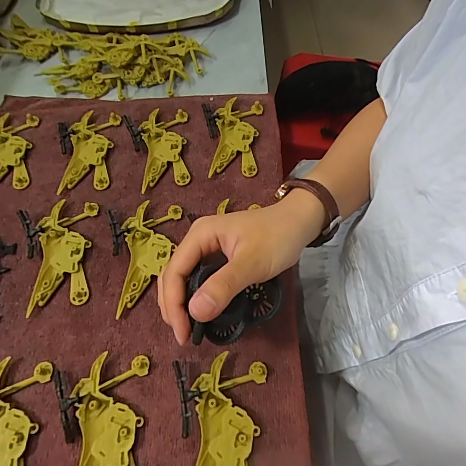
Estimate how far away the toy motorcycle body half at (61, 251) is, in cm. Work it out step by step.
Edges: (97, 204), (26, 317)
True size: about 12.3 cm
Size in pixels = sqrt((97 - 26)^2 + (317 - 204)^2) = 133 px
Focal length: about 360 px
Depth = focal length * true size / size in pixels = 360 * 12.3 / 133 = 33.3 cm
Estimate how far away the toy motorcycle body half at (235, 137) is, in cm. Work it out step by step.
Edges: (255, 100), (248, 177)
True size: about 8.6 cm
Size in pixels = sqrt((255 - 248)^2 + (177 - 100)^2) = 77 px
Depth = focal length * true size / size in pixels = 360 * 8.6 / 77 = 40.2 cm
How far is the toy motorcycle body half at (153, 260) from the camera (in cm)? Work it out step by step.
Edges: (145, 200), (119, 319)
True size: about 11.1 cm
Size in pixels = sqrt((145 - 119)^2 + (319 - 200)^2) = 122 px
Depth = focal length * true size / size in pixels = 360 * 11.1 / 122 = 32.8 cm
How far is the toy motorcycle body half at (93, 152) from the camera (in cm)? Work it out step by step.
Edges: (87, 111), (73, 187)
True size: about 8.4 cm
Size in pixels = sqrt((87 - 73)^2 + (187 - 111)^2) = 77 px
Depth = focal length * true size / size in pixels = 360 * 8.4 / 77 = 39.3 cm
